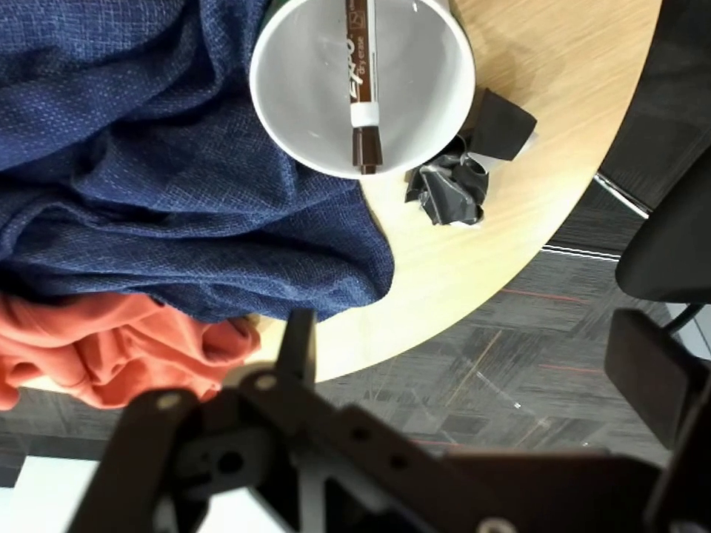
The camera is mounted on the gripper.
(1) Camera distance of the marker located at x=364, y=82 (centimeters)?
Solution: 30.9 cm
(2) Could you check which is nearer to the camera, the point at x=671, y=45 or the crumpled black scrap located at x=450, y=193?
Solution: the crumpled black scrap located at x=450, y=193
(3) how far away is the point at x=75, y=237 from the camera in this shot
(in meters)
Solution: 0.410 m
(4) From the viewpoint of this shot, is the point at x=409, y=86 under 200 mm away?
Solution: nope
